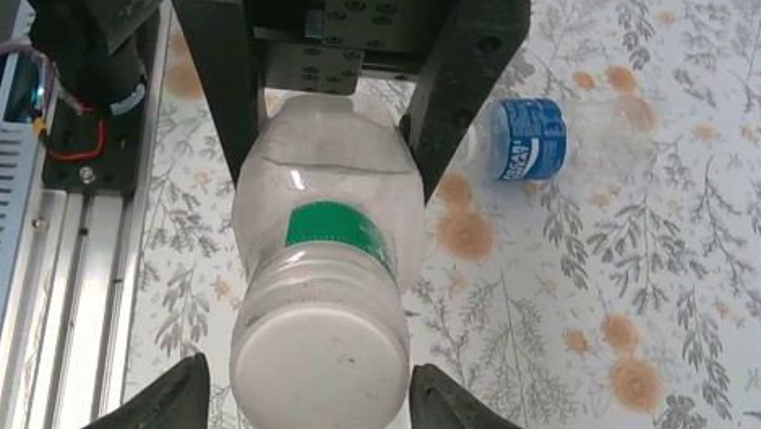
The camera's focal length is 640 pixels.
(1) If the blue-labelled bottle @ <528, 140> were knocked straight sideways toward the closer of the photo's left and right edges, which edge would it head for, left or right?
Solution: Right
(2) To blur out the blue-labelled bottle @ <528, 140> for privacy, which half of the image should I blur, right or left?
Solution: Right
